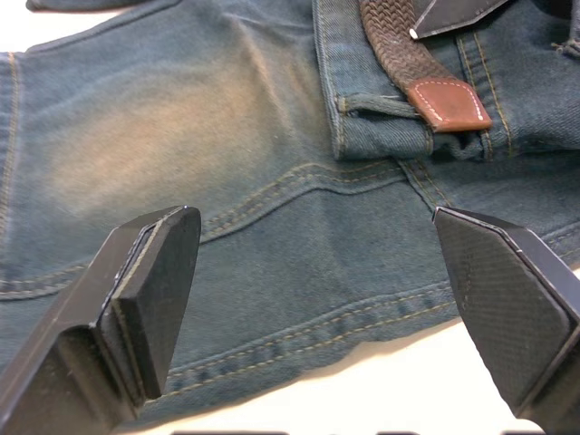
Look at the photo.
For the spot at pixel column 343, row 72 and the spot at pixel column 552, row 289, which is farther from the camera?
spot at pixel column 343, row 72
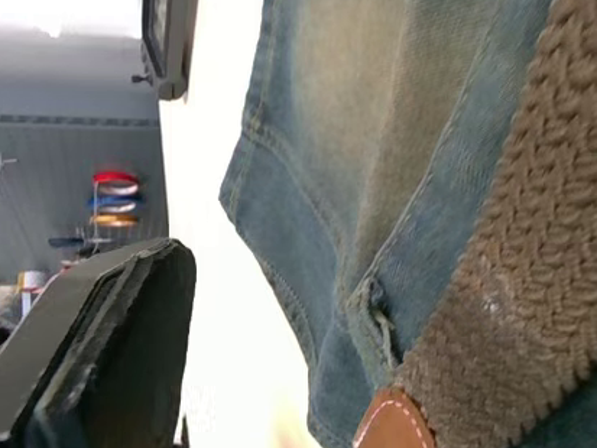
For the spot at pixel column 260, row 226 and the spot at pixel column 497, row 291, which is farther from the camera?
spot at pixel column 260, row 226
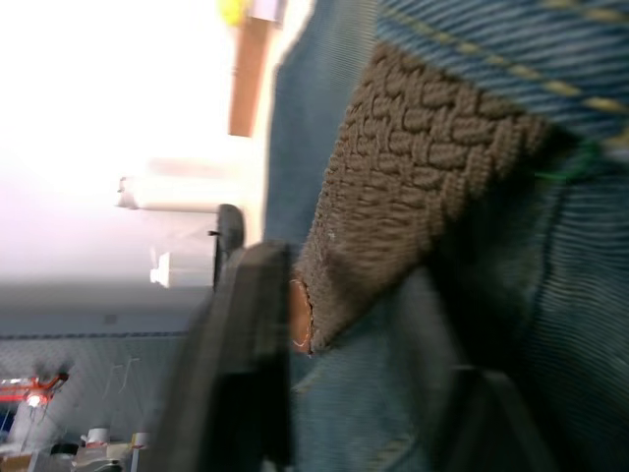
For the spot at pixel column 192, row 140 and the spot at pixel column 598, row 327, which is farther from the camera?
spot at pixel column 192, row 140
